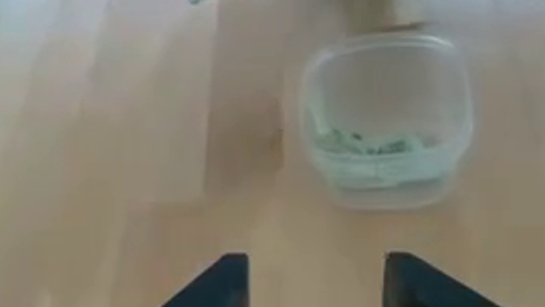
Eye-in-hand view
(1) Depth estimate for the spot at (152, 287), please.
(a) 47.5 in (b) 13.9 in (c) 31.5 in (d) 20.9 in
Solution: b
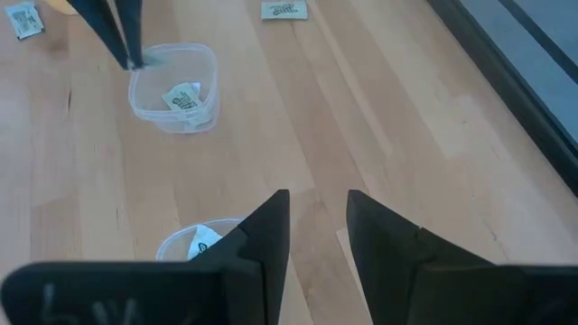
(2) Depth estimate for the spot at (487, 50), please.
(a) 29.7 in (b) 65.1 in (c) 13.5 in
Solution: c
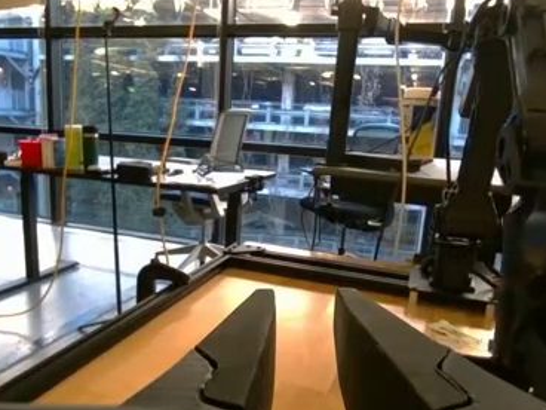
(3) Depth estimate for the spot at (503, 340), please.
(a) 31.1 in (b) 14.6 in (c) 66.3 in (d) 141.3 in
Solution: b
